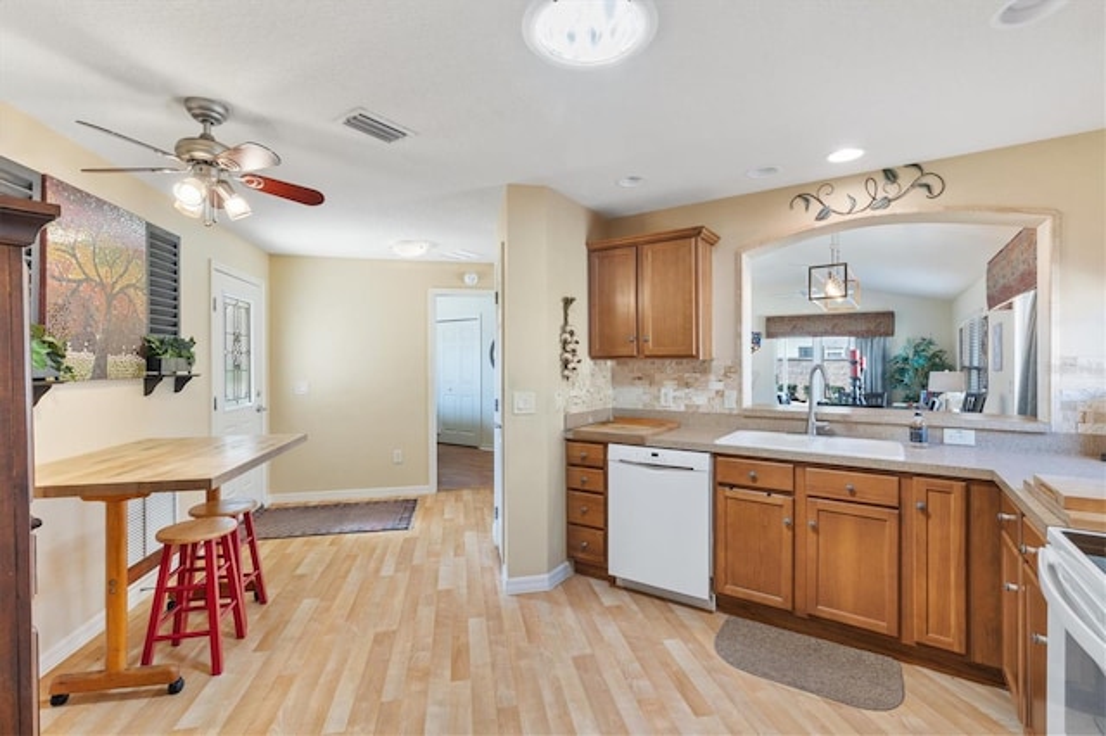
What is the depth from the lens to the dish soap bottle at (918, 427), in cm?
255.2
